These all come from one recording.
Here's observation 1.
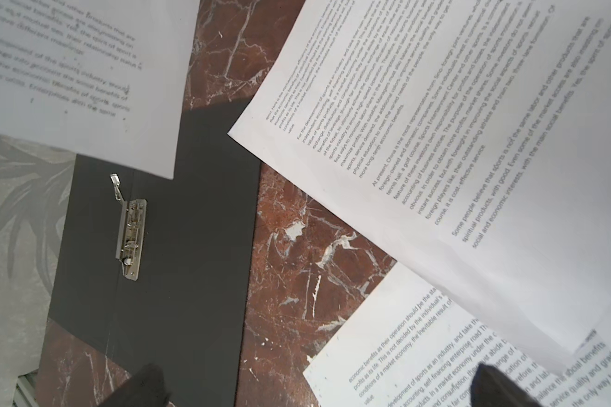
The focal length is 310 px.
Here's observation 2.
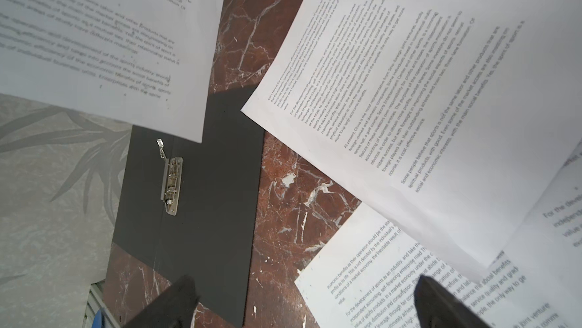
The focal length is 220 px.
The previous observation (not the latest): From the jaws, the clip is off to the left as seen in the photo.
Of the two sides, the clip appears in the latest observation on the left.
